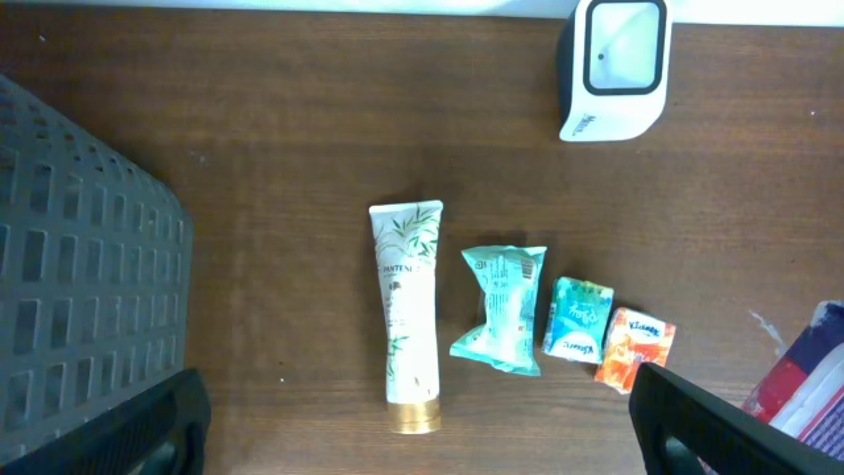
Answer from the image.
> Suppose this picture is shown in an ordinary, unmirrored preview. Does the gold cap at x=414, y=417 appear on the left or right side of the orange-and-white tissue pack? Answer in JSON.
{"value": "left"}
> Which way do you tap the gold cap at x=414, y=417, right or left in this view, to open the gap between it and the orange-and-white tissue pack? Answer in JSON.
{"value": "left"}
